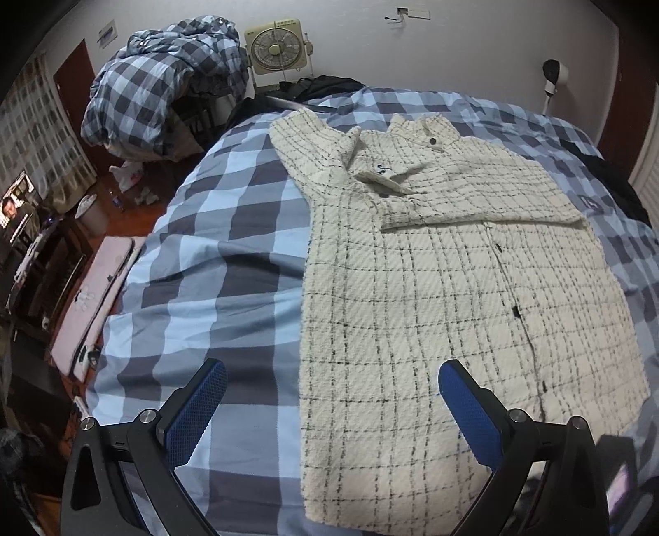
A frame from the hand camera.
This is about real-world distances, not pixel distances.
[request] Let me check the distance from pixel column 362, row 484 to pixel column 419, row 133.
[reply] 63.2 centimeters
[request] Let me check the distance from pixel column 286, row 85 to pixel column 143, row 145.
[reply] 78.9 centimeters
[request] Let me check the distance from pixel column 227, row 329 to pixel column 440, row 133.
[reply] 58.2 centimeters
[request] Please identify which of pixel column 365, row 98 and pixel column 227, row 329 is nearest the camera.
[reply] Pixel column 227, row 329
